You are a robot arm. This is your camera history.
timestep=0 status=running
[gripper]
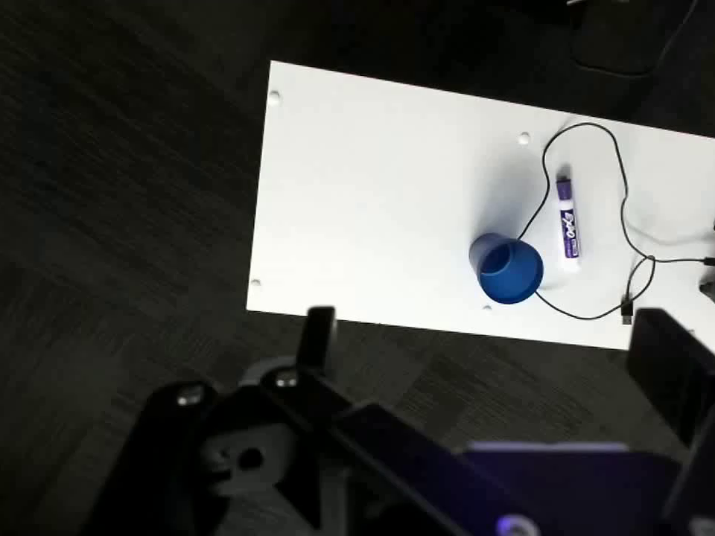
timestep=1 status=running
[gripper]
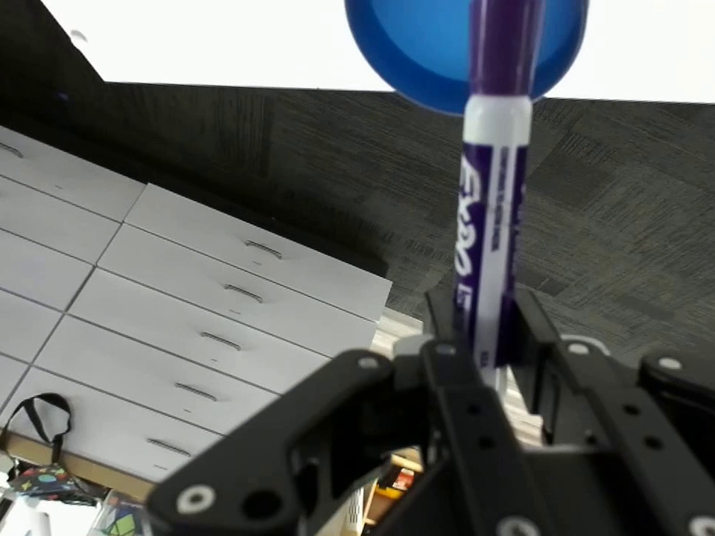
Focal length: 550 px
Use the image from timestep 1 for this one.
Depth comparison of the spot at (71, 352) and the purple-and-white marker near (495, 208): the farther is the spot at (71, 352).
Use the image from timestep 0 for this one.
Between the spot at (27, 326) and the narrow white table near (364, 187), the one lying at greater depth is the spot at (27, 326).
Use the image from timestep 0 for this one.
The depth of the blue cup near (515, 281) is 0.6 m.
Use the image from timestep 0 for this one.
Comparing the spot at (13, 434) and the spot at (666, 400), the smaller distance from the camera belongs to the spot at (666, 400).
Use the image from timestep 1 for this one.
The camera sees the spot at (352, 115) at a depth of 1.2 m.
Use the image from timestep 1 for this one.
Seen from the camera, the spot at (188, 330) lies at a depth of 1.5 m.
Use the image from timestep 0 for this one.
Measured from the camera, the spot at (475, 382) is 1.5 m away.
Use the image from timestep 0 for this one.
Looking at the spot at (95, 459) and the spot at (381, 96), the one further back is the spot at (95, 459).
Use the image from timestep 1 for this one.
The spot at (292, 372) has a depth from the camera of 1.5 m.
